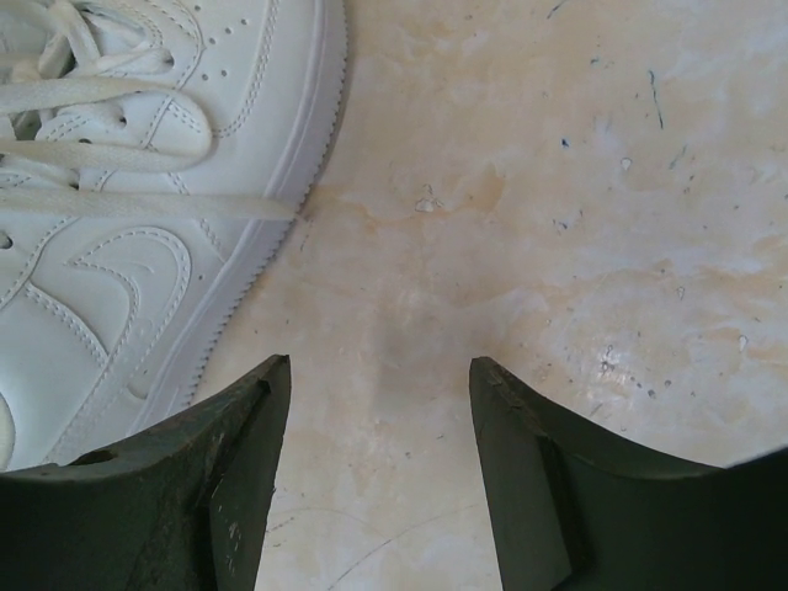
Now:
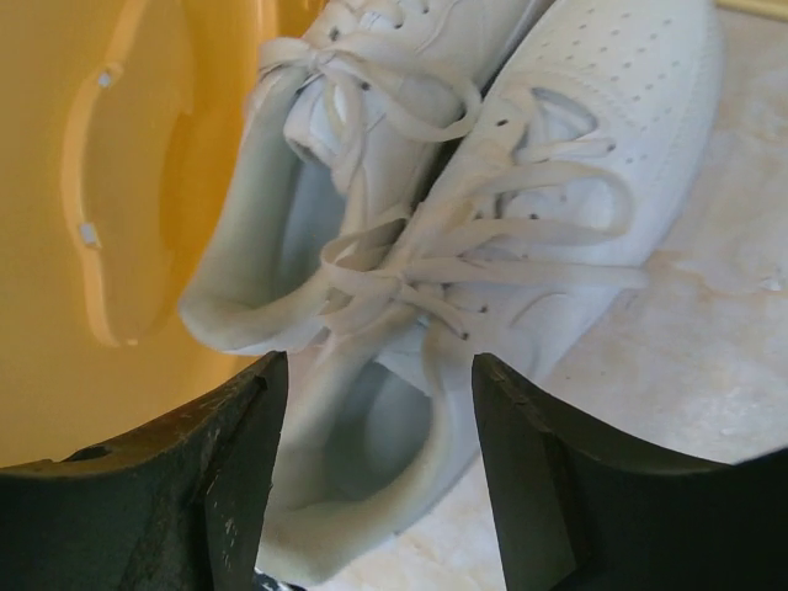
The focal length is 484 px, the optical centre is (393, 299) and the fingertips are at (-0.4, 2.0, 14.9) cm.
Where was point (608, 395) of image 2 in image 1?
[297, 344]
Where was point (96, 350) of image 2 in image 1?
out of view
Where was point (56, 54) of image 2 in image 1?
out of view
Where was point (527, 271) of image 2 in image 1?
[80, 201]
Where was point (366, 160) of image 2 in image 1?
out of view
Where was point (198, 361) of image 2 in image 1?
out of view
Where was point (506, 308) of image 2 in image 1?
[57, 244]
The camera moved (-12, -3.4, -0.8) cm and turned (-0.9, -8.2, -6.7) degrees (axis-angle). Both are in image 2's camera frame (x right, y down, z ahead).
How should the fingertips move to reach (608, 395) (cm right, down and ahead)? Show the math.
In image 1: (297, 344)
Lens distortion: small
With the camera's turn undone = (297, 344) rotated by (0.9, 8.2, 6.7) degrees = (363, 328)
Disparity in x = 363 - 608 = -245 px
Pixels from centre = 363 - 393 = -30 px
Depth = (focal length * move right - pixels from centre * move ahead) / disparity = (484 * (-12) - (-30) * (-0.8)) / (-245) = (-5808 - 24) / (-245) = -5832 / (-245) = 23.8 cm
Right of the camera: about 10.7 cm
Down from the camera: about 4.8 cm
From the fingertips = (right, down, depth) - fingertips = (10.7, 4.8, 23.8) - (-0.4, 2.0, 14.9) = (11.1, 2.8, 8.9) cm
Would closing now pinch that exact spot? no
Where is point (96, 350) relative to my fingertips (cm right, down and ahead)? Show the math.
In image 1: out of view, so can't triangulate
Depth: about 19.2 cm
Right of the camera = (x - centre x) * depth / focal length = (96 - 393) * 19.2 / 484 = -11.8 cm
Down from the camera = (y - centre y) * depth / focal length = (350 - 299) * 19.2 / 484 = 2.0 cm
From the fingertips = (right, down, depth) - fingertips = (-11.8, 2.0, 19.2) - (-0.4, 2.0, 14.9) = (-11.4, 0.0, 4.3) cm
Would closing now pinch that exact spot? no
